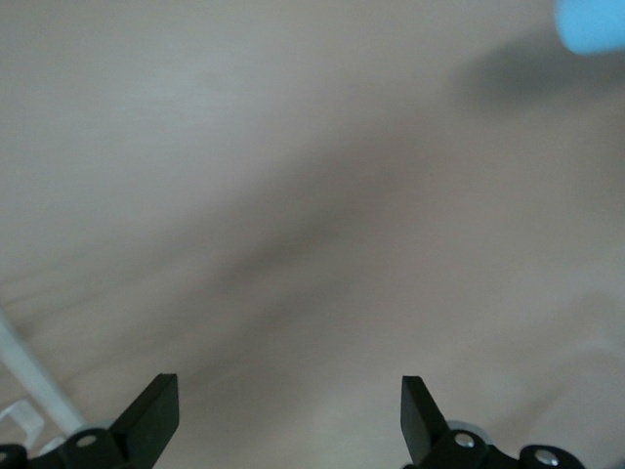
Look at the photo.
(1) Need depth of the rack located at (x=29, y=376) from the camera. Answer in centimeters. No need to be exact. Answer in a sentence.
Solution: Along the camera's viewing axis, the rack located at (x=29, y=376) is 43 centimeters out.
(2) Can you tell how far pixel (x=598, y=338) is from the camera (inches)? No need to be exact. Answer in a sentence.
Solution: The depth of pixel (x=598, y=338) is 25 inches.
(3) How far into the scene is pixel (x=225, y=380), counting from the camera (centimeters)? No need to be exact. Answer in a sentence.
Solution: The distance from the camera to pixel (x=225, y=380) is 49 centimeters.
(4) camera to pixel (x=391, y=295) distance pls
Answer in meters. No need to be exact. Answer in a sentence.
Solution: The camera sees pixel (x=391, y=295) at a depth of 0.51 meters.
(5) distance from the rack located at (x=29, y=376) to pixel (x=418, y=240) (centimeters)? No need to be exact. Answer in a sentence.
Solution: The rack located at (x=29, y=376) and pixel (x=418, y=240) sit about 49 centimeters from each other.
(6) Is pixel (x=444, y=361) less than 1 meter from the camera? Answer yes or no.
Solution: yes
